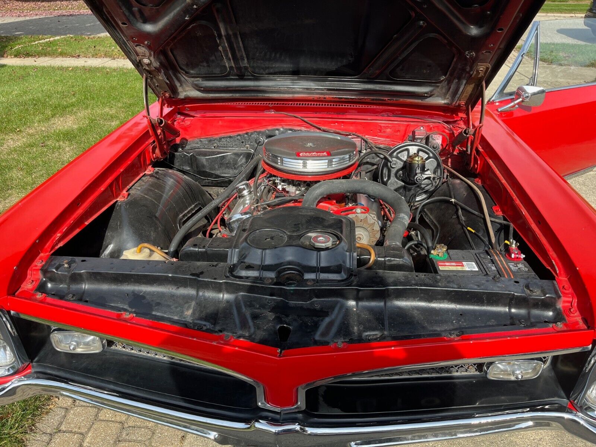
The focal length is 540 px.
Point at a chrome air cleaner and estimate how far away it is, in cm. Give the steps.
Location: (309, 155)
Endpoints: (263, 155), (357, 155)
Size in pixels = 357 − 263 = 94 px
Real size ≈ 33.5 cm
Depth = focal length × real size / size in pixels = 540 × 33.5 / 94 = 192.4 cm
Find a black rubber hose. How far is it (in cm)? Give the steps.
Location: (369, 190)
Endpoints: (316, 183), (409, 218)
Size in pixels = √((409 − 316)² + (218 − 183)²) = 99 px
Real size ≈ 32.9 cm
Depth = focal length × real size / size in pixels = 540 × 32.9 / 99 = 179.5 cm
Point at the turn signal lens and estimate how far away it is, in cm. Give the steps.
Location: (515, 370)
Endpoints: (486, 372), (544, 366)
Size in pixels = √((544 − 486)² + (372 − 366)²) = 58 px
Real size ≈ 15.4 cm
Depth = focal length × real size / size in pixels = 540 × 15.4 / 58 = 143.4 cm
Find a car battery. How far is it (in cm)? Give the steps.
Location: (481, 264)
Endpoints: (430, 260), (535, 273)
Size in pixels = √((535 − 430)² + (273 − 260)²) = 106 px
Real size ≈ 30.5 cm
Depth = focal length × real size / size in pixels = 540 × 30.5 / 106 = 155.4 cm
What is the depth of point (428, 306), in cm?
143.1
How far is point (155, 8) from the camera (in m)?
1.828
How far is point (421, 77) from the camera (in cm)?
210.7
